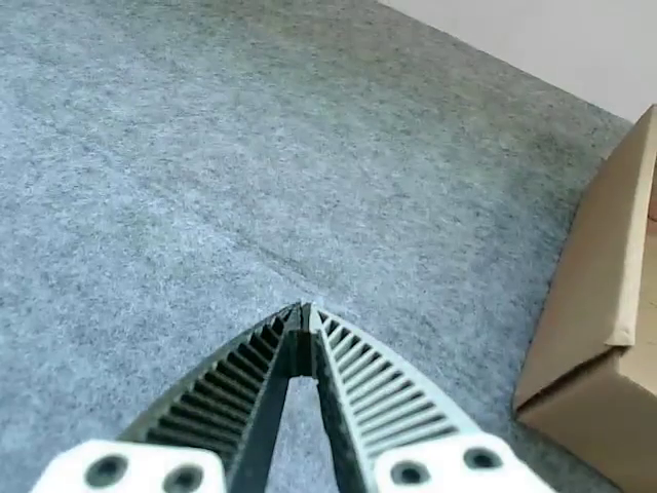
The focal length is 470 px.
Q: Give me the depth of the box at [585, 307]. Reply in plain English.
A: The box at [585, 307] has a depth from the camera of 17.1 cm.
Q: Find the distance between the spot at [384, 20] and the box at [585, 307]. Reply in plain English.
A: The box at [585, 307] lies at a distance from the spot at [384, 20] of about 26.8 cm.
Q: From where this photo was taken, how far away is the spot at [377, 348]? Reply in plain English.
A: Judging by eye, the spot at [377, 348] is 10.4 cm from the camera.
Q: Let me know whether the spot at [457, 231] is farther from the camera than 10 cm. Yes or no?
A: Yes
